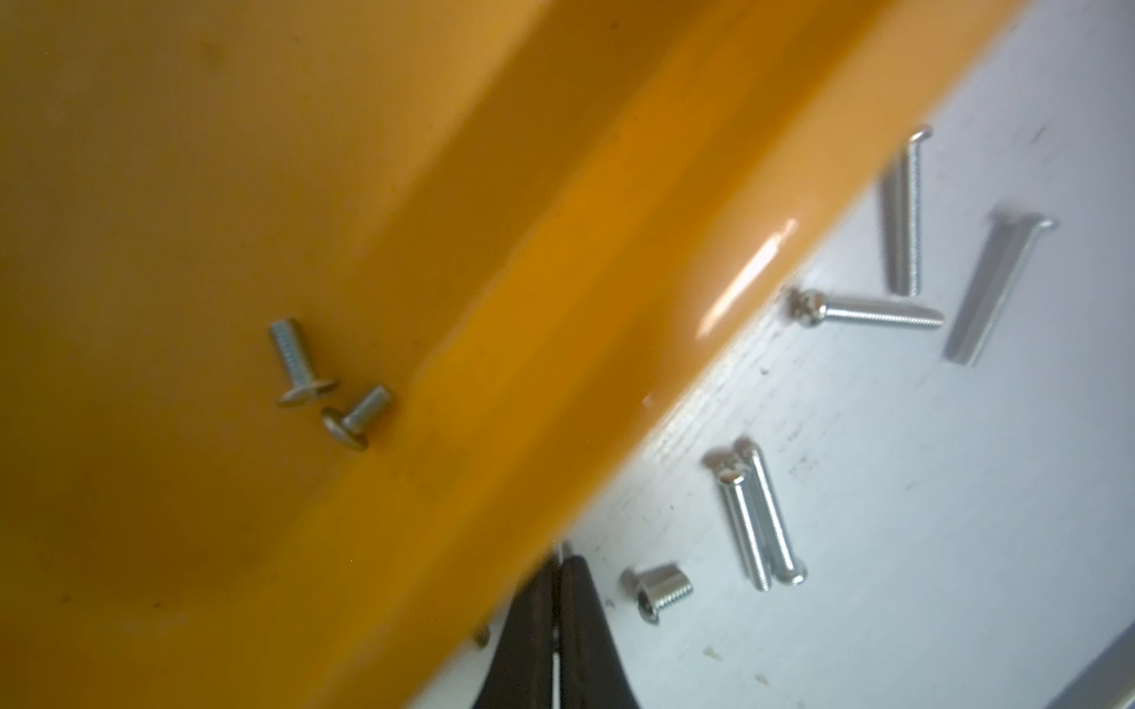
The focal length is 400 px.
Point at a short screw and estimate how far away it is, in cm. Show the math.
Location: (817, 306)
Edge pixels: (791, 307), (938, 311)
Span in pixels = √((938 − 791)² + (311 − 307)²) = 147 px
Physical span ≈ 3.4 cm
Depth = focal length × physical span ÷ span in pixels = 400 × 3.4 ÷ 147 = 9.3 cm
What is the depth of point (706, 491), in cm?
9.5
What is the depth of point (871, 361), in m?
0.092
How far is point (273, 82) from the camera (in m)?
0.075
